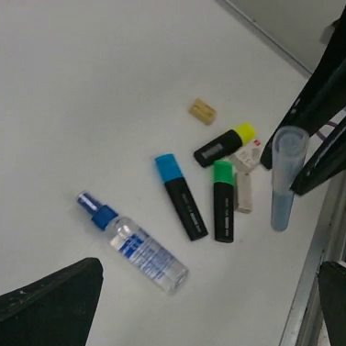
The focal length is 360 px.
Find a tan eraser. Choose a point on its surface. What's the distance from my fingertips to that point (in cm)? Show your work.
Where the fingertips would meet: pixel (208, 266), depth: about 14.9 cm
Tan eraser: pixel (201, 111), depth: about 47.1 cm
Ahead = object depth - fingertip depth = 47.1 - 14.9 = 32.2 cm
Right of the fingertips: about -2.1 cm
Down from the fingertips: about -16.7 cm
Straight-line distance = sqrt(ahead^2 + right^2 + down^2) = sqrt(32.2^2 + (-2.1)^2 + (-16.7)^2) = 36.3 cm
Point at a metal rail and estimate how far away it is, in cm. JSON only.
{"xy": [307, 294], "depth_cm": 45.5}
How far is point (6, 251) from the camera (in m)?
0.31
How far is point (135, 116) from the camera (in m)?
0.43
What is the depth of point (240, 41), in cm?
59.0
